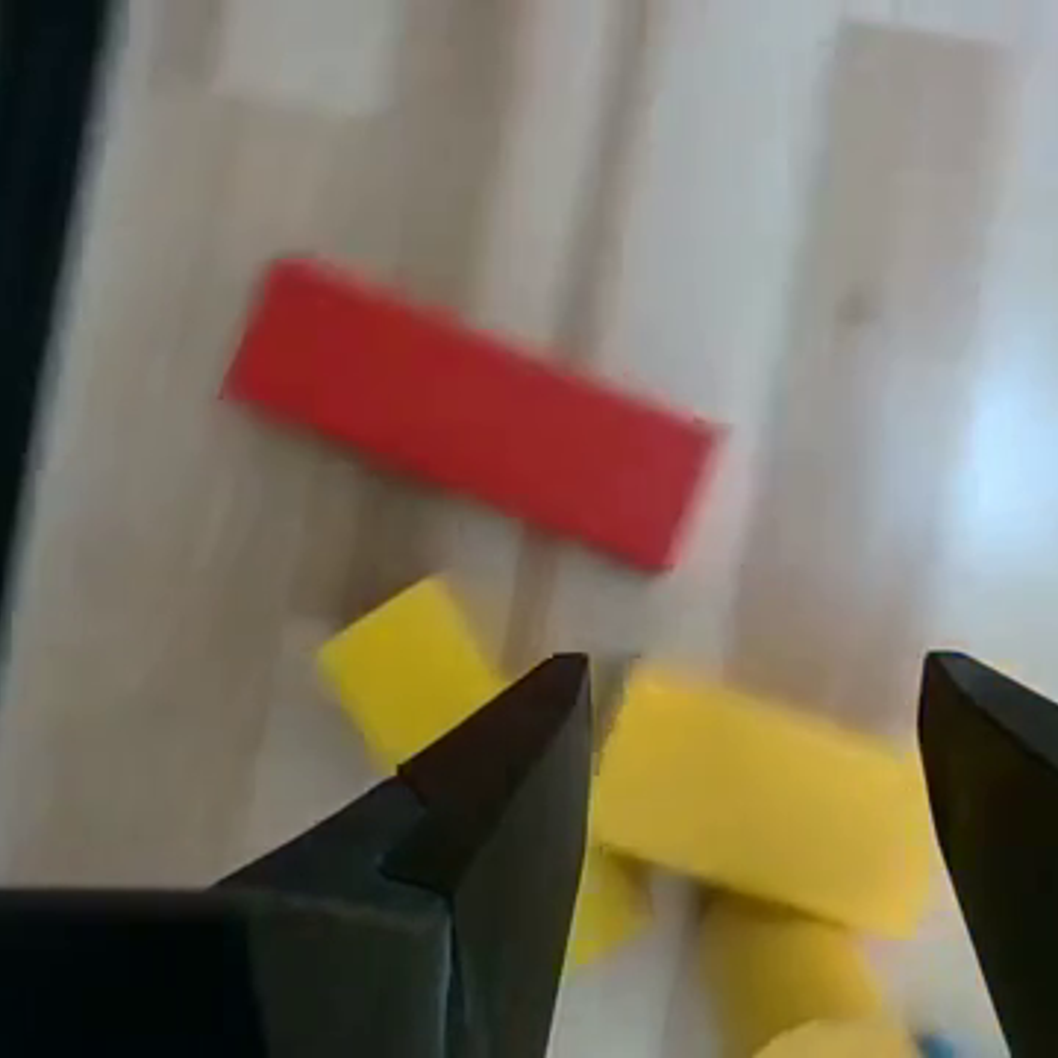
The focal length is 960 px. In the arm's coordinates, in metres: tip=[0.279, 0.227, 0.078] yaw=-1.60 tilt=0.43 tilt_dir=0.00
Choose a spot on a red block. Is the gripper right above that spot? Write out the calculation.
Red block: at (362, 365)
Where the gripper would land: (721, 656)
Gap right in the image ~ -0.067 m
Gap up in the image ~ 0.054 m
Image right, in the arm's axes = (cos(yaw), sin(yaw)) = (cos(-1.60), sin(-1.60)) = (-0.029, -1.000)
Image up, in the arm's axes = (-sin(yaw), cos(yaw)) = (1.000, -0.029)
Move = gap right * image right + gap up * image up = -0.067 * (-0.029, -1.000) + 0.054 * (1.000, -0.029) = (0.056, 0.065) m
Target = tip + move = (0.279, 0.227) + (0.056, 0.065) = (0.335, 0.292) m
Distance to move = sqrt(0.056**2 + 0.065**2) = 0.086 m
Lined up (within 0.02 m)? 0.086 >= 0.02, so no
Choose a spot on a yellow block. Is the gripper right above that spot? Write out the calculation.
Yellow block: at (753, 797)
Where the gripper would land: (721, 656)
Gap right in the image ~ 0.004 m
Gap up in the image ~ -0.022 m
Image right, in the arm's axes = (cos(yaw), sin(yaw)) = (cos(-1.60), sin(-1.60)) = (-0.029, -1.000)
Image up, in the arm's axes = (-sin(yaw), cos(yaw)) = (1.000, -0.029)
Move = gap right * image right + gap up * image up = 0.004 * (-0.029, -1.000) + (-0.022) * (1.000, -0.029) = (-0.022, -0.003) m
Target = tip + move = (0.279, 0.227) + (-0.022, -0.003) = (0.257, 0.224) m
Distance to move = sqrt((-0.022)**2 + (-0.003)**2) = 0.022 m
Lined up (within 0.02 m)? 0.022 >= 0.02, so no
